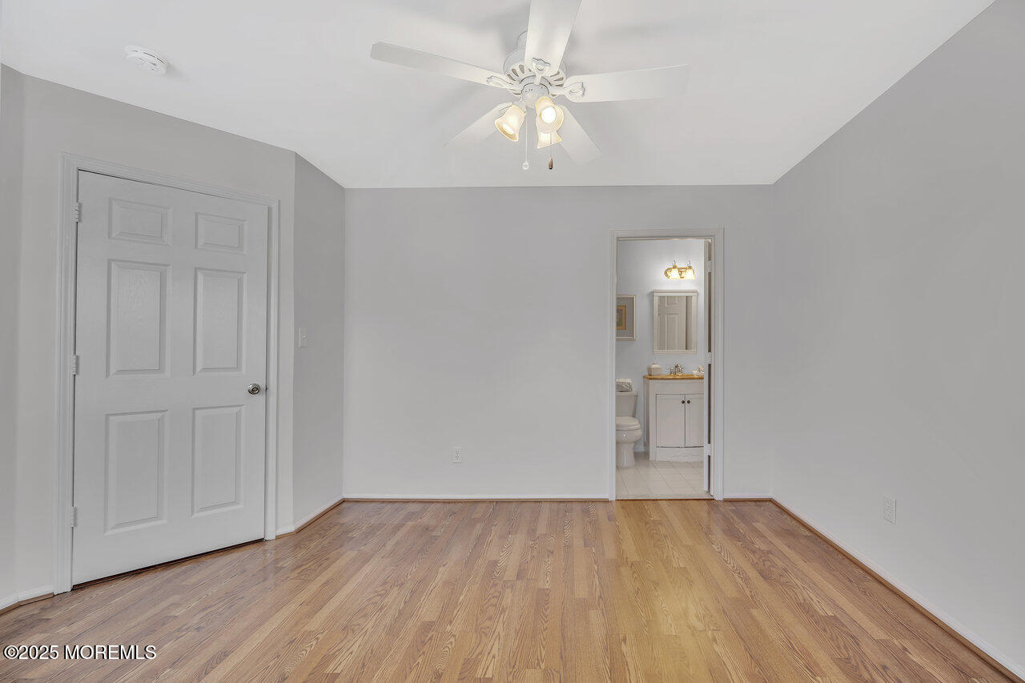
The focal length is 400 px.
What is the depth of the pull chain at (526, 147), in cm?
166.3
